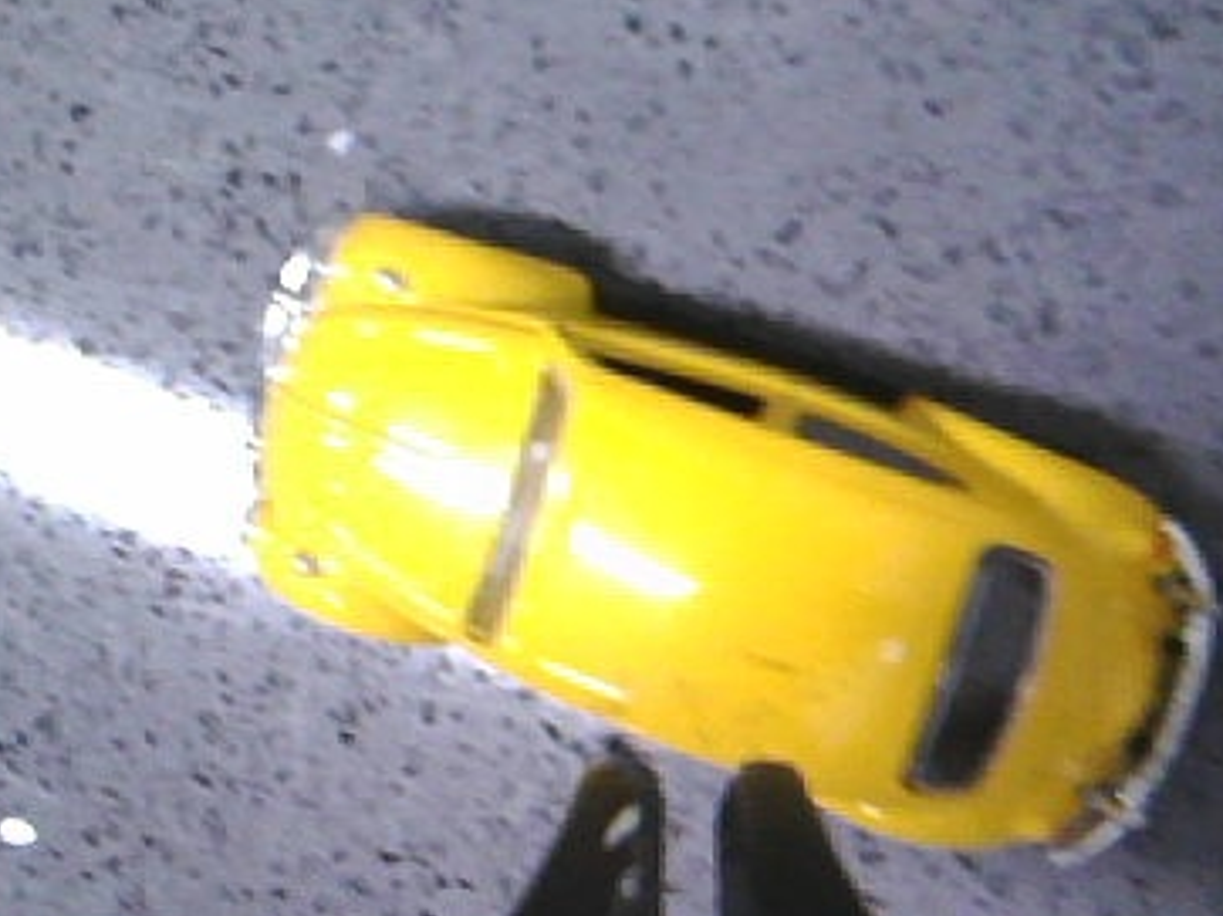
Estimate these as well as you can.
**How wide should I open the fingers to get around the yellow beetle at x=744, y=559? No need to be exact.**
4 centimeters or so.

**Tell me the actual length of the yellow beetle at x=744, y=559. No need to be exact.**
I'd put the yellow beetle at x=744, y=559 at 11 centimeters.

